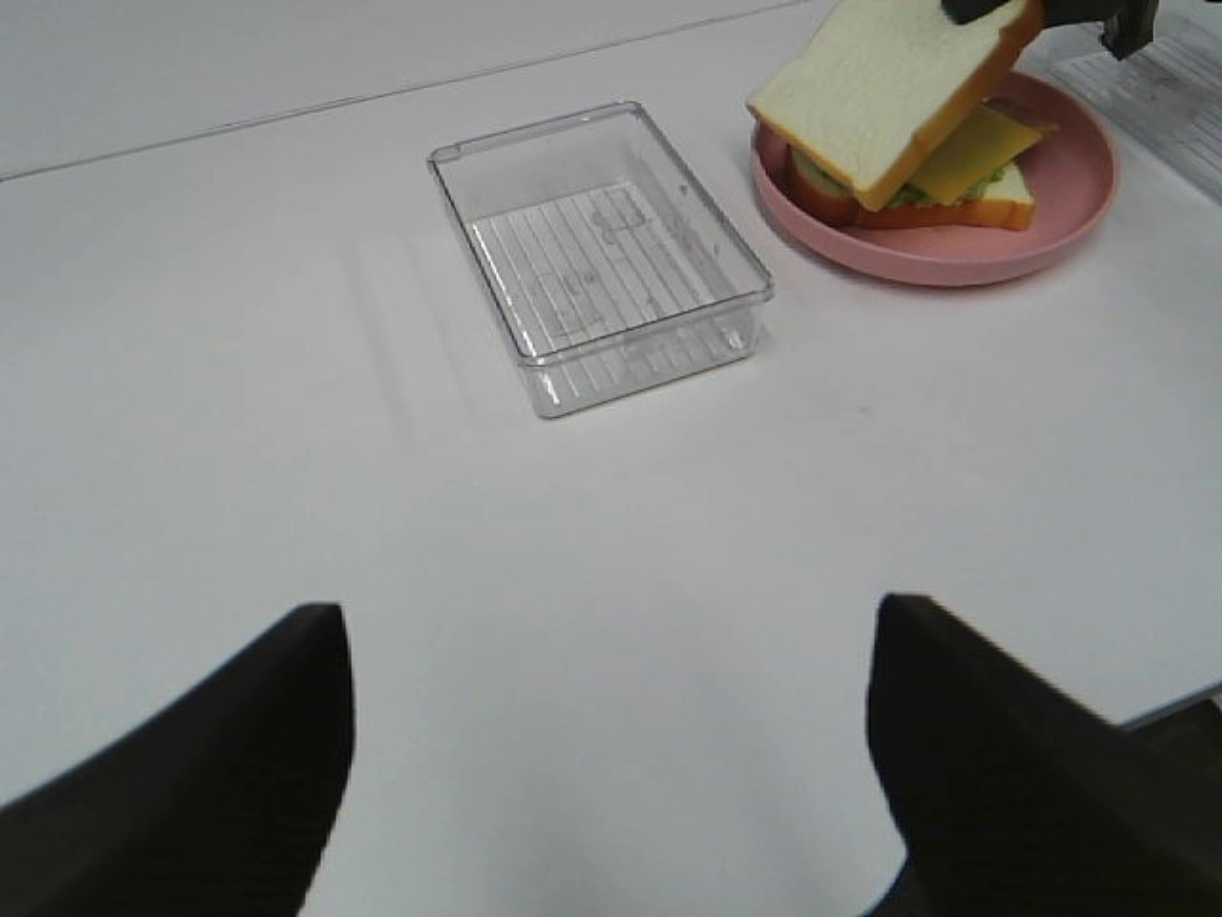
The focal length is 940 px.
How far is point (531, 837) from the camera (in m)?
0.342
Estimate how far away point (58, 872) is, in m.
0.064
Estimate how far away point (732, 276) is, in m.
0.506
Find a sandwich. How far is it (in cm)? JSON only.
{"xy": [898, 134], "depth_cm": 49.2}
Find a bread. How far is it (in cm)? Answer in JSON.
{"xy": [888, 75], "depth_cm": 50.1}
